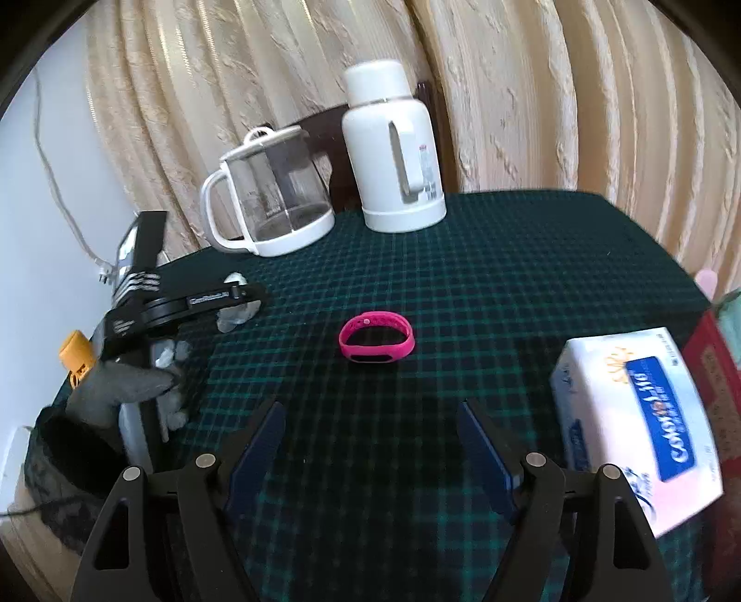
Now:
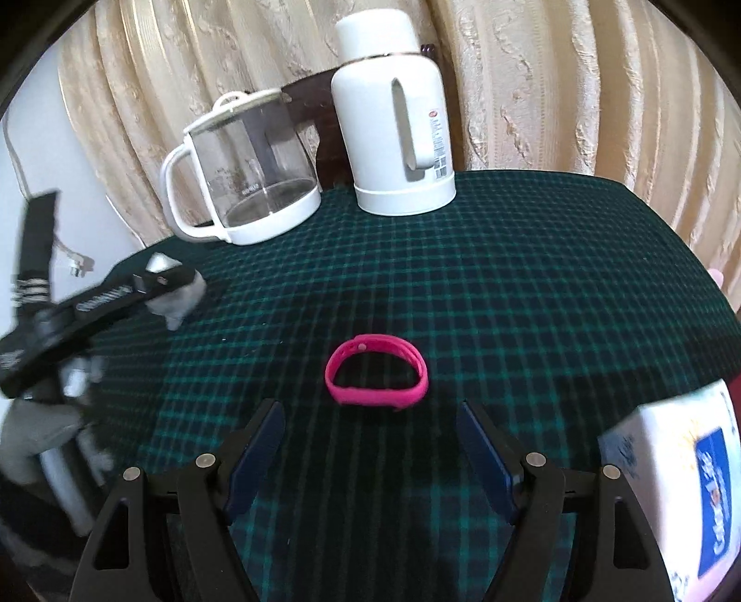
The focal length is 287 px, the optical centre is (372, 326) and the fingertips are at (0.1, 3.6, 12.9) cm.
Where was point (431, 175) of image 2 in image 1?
[423, 198]
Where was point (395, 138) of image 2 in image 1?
[393, 169]
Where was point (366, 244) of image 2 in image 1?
[371, 255]
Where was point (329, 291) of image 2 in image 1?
[342, 292]
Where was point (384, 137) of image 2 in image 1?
[384, 168]
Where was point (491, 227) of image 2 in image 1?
[474, 240]
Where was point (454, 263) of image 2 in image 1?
[440, 273]
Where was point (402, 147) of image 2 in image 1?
[399, 175]
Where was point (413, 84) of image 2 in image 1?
[405, 125]
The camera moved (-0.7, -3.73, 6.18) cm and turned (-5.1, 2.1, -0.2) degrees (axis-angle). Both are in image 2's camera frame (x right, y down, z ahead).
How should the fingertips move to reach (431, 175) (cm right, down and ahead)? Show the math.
Match in image 1: (423, 198)
Lens distortion: too large to triangulate
Depth ≈ 27.0 cm
Right of the camera ≈ 6.3 cm
Down from the camera ≈ -16.1 cm
Offset = (right, down, depth) − fingertips = (6.3, -16.1, 27.0) − (0.1, 3.6, 12.9) = (6.2, -19.7, 14.1) cm
Between the fingers? no
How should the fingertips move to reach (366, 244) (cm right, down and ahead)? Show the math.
Match in image 1: (371, 255)
Lens distortion: small
Without the rotation = (371, 255) rotated by (5.1, -2.1, 0.2) degrees = (361, 227)
Parallax in y = 227 − 244 = -17 px
Pixels from centre = 227 − 326 = -99 px
Depth = (focal length × move down − pixels from centre × move ahead) / parallax = (287 × (-3.73) − (-99) × 6.18) / (-17) = (-1070.51 − (-611.82)) / (-17) = -458.69 / (-17) = 27.0 cm
Right of the camera ≈ -0.6 cm
Down from the camera ≈ -8.0 cm
Offset = (right, down, depth) − fingertips = (-0.6, -8.0, 27.0) − (0.1, 3.6, 12.9) = (-0.7, -11.6, 14.1) cm
Between the fingers? no
